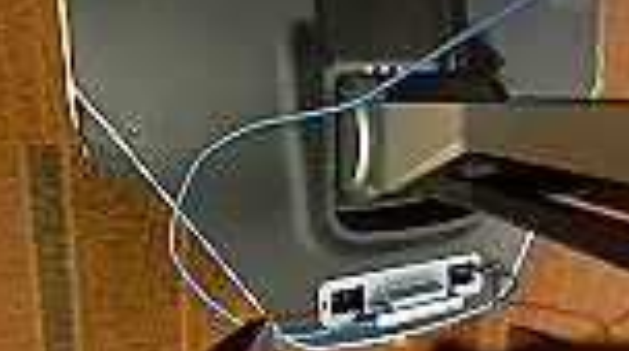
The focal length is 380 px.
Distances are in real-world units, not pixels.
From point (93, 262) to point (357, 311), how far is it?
484 millimetres

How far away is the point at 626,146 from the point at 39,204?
2.384 feet

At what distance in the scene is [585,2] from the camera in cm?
49.5

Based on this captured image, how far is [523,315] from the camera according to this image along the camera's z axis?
101.4 centimetres

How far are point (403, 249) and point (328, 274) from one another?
0.301ft

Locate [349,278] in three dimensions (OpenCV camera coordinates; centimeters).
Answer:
(3.9, 11.4, 41.2)

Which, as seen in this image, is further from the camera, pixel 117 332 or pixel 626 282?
pixel 626 282

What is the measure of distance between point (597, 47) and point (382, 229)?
0.414 m

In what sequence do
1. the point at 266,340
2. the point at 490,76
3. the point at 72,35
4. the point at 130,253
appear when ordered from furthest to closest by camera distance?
the point at 130,253, the point at 490,76, the point at 72,35, the point at 266,340

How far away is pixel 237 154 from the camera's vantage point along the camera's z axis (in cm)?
36.2

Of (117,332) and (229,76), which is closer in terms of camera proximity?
(229,76)

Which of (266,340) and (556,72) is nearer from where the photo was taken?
(266,340)

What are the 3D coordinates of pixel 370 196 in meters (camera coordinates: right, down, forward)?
(0.051, 0.019, 0.343)

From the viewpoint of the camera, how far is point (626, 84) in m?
0.961

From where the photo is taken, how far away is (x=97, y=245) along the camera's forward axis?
64.4cm

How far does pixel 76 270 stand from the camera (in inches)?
25.29

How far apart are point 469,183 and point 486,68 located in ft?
0.838

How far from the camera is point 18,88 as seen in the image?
0.562 metres

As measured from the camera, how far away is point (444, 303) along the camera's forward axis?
0.416m

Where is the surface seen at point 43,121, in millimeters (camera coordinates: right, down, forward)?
(-414, -83, 581)

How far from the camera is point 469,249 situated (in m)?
0.468

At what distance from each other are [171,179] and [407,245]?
0.263 m

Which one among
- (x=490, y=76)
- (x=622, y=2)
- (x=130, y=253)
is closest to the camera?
(x=490, y=76)
